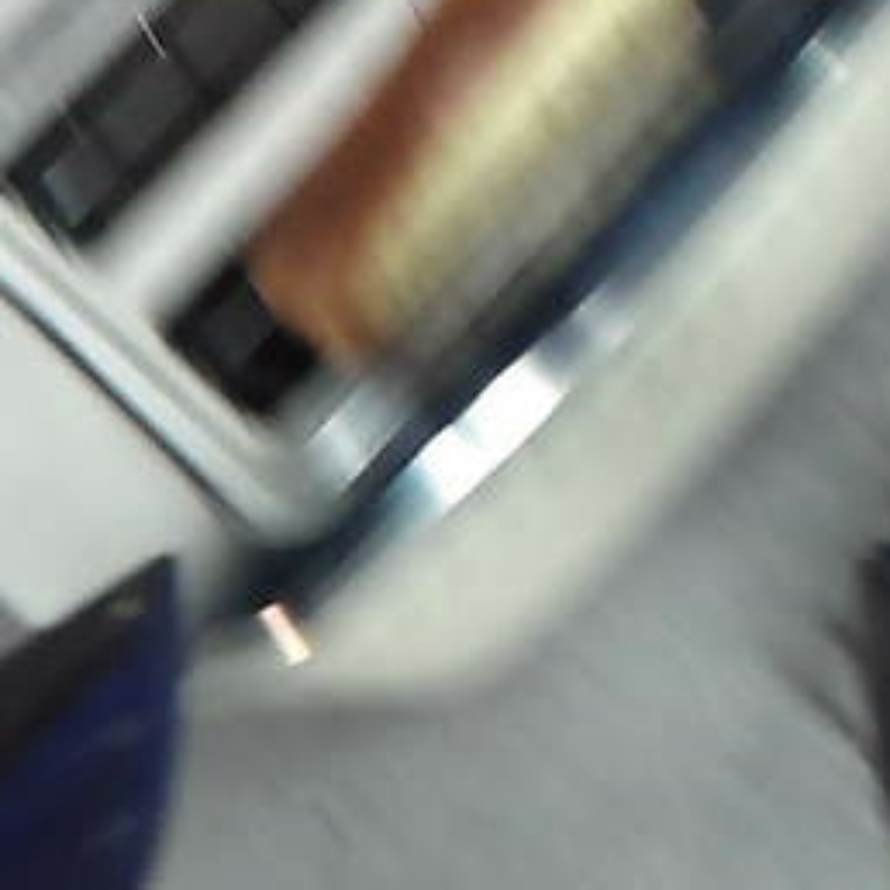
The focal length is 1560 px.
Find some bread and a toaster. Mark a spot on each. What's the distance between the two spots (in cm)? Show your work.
Bread: pixel (501, 129), depth ≈ 28.7 cm
Toaster: pixel (25, 319), depth ≈ 30.6 cm
Offset in the image plane ≈ 10.0 cm
Depth offset = 30.6 - 28.7 = 1.9 cm
Distance = √(offset in the image plane² + depth offset²) = √(10.0² + 1.9²) = 10.2 cm
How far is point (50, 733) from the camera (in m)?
0.08
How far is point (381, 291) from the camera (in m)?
0.29
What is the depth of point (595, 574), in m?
0.44
